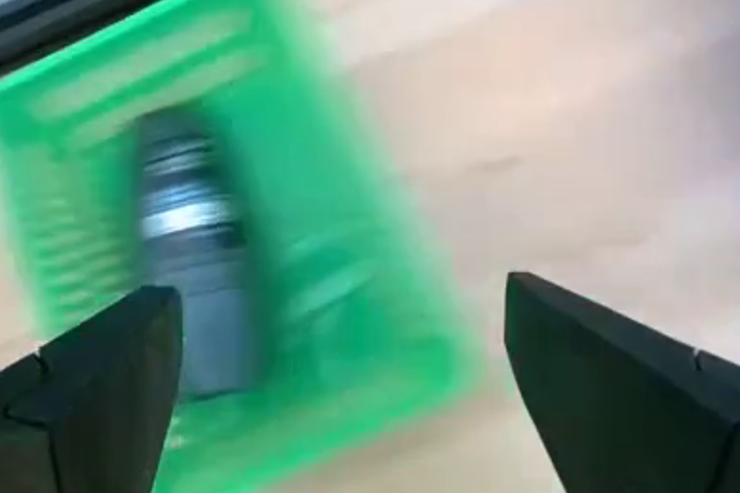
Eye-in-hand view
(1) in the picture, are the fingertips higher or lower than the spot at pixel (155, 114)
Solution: Lower.
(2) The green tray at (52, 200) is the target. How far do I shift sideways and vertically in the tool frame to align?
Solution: 3.8 in to the left; 1.0 in down.
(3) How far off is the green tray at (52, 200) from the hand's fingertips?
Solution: 6.0 in.
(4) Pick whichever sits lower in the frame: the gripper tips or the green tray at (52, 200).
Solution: The gripper tips.
